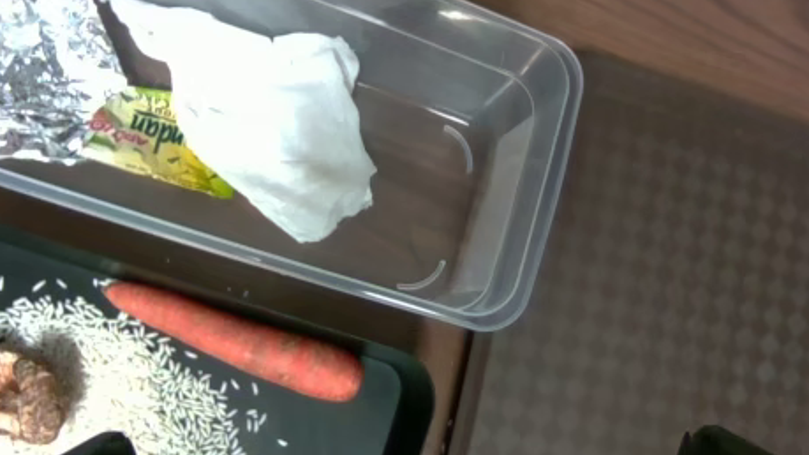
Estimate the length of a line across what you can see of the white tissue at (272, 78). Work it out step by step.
Physical size ≈ 9.4 cm
Endpoints: (182, 131), (341, 39)
Size in the image = √((341 − 182)² + (131 − 39)²) = 184 px
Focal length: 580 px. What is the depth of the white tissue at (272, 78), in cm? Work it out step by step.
Depth = focal length × physical size / size in the image = 580 × 9.4 / 184 = 29.6 cm
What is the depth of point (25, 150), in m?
0.28
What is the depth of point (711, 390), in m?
0.35
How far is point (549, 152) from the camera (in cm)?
24.9
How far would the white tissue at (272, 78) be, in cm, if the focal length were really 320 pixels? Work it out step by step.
Depth = focal length × physical size / size in the image = 320 × 9.4 / 184 = 16.3 cm
